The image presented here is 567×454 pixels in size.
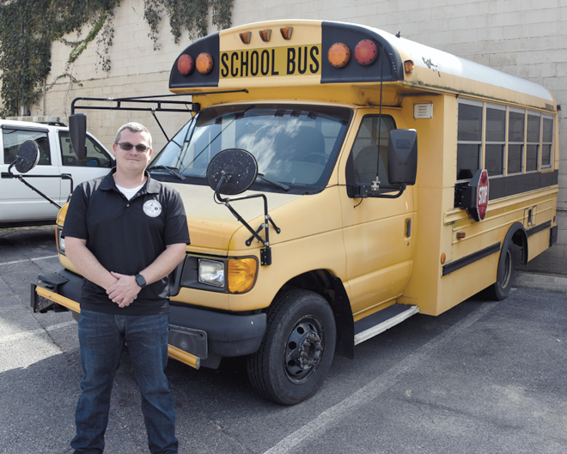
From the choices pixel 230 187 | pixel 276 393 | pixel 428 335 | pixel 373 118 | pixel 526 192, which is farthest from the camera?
pixel 526 192

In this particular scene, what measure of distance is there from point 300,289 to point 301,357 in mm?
458

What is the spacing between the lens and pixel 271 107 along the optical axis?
452 cm

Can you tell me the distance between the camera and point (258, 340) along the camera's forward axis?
11.3ft

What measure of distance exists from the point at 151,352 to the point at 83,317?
0.37m

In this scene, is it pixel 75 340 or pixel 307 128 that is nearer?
pixel 307 128

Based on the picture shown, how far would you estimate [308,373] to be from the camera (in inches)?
158

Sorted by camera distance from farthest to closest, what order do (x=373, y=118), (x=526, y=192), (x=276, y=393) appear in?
(x=526, y=192) → (x=373, y=118) → (x=276, y=393)

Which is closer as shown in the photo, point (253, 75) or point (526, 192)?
point (253, 75)

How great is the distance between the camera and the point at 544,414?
3893mm

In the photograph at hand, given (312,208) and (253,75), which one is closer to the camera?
(312,208)

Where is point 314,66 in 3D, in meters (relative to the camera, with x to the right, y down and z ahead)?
(0.24, -1.24, 4.39)

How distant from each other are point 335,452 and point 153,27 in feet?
40.6

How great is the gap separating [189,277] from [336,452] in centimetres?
136

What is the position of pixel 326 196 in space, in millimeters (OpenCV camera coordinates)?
(299, -207, 3922)

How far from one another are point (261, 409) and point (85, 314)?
1582 mm

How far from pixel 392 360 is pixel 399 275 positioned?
74 cm

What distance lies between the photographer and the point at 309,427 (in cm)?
362

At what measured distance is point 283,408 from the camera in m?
3.88

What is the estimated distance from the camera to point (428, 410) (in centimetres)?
390

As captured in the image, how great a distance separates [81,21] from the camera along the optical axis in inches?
619

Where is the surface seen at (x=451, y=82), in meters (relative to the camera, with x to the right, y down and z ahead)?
(1.41, -1.21, 4.79)

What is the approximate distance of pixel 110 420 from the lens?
143 inches
